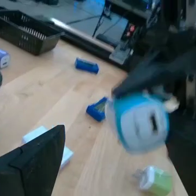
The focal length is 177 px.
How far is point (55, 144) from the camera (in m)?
0.089
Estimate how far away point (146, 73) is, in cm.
12.1
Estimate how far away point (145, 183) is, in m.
0.238
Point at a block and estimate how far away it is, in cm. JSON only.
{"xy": [142, 122], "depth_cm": 9.6}
